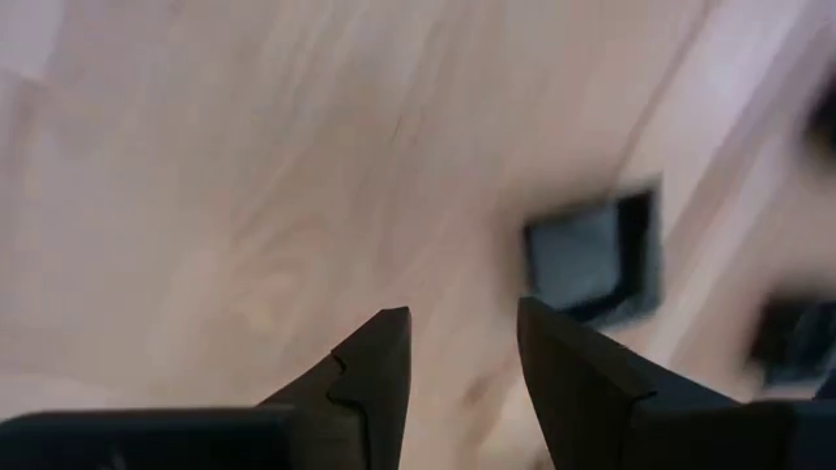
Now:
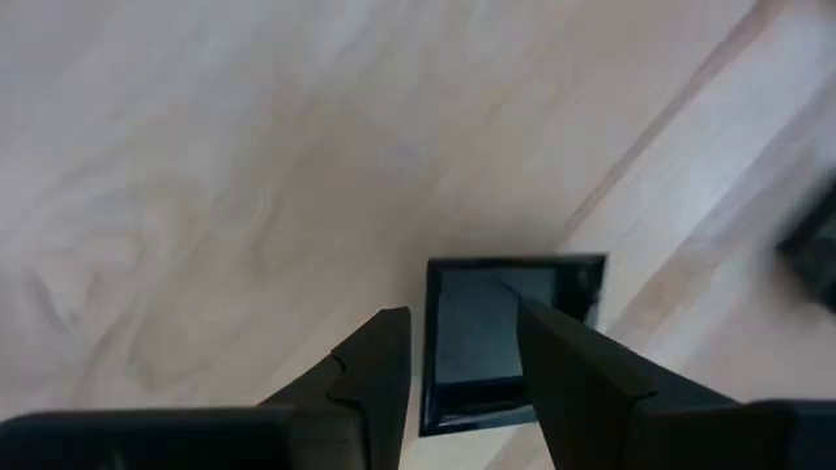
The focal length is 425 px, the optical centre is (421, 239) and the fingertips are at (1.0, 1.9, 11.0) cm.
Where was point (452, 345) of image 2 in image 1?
[550, 281]
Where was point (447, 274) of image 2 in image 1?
[535, 232]
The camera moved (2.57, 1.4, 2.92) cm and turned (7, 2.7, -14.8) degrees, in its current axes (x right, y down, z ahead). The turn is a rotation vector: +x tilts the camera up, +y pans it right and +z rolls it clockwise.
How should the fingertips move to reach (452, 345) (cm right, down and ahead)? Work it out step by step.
Same point in image 1: (550, 281)
Lens distortion: small
Without the rotation = (550, 281) rotated by (-7, -2.7, 14.8) degrees = (510, 363)
Parallax in x = 510 - 452 = 58 px
Pixels from centre = 510 - 421 = 89 px
Depth = (focal length × move right - pixels from centre × move ahead) / parallax = (425 × 2.57 - 89 × 2.92) / 58 = (1092.25 - 259.88) / 58 = 832.37 / 58 = 14.4 cm
Right of the camera = (x - centre x) × depth / focal length = (452 - 421) × 14.4 / 425 = 1.1 cm
Down from the camera = (y - centre y) × depth / focal length = (345 - 239) × 14.4 / 425 = 3.6 cm
From the fingertips = (right, down, depth) - fingertips = (1.1, 3.6, 14.4) - (1.0, 1.9, 11.0) = (0.1, 1.7, 3.4) cm
Between the fingers? no
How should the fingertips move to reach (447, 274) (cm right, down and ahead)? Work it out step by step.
Same point in image 1: (535, 232)
Lens distortion: small
Without the rotation = (535, 232) rotated by (-7, -2.7, 14.8) degrees = (506, 310)
Parallax in x = 506 - 447 = 59 px
Pixels from centre = 506 - 421 = 85 px
Depth = (focal length × move right - pixels from centre × move ahead) / parallax = (425 × 2.57 - 85 × 2.92) / 59 = (1092.25 - 248.2) / 59 = 844.05 / 59 = 14.3 cm
Right of the camera = (x - centre x) × depth / focal length = (447 - 421) × 14.3 / 425 = 0.9 cm
Down from the camera = (y - centre y) × depth / focal length = (274 - 239) × 14.3 / 425 = 1.2 cm
From the fingertips = (right, down, depth) - fingertips = (0.9, 1.2, 14.3) - (1.0, 1.9, 11.0) = (-0.1, -0.7, 3.3) cm
Between the fingers? no
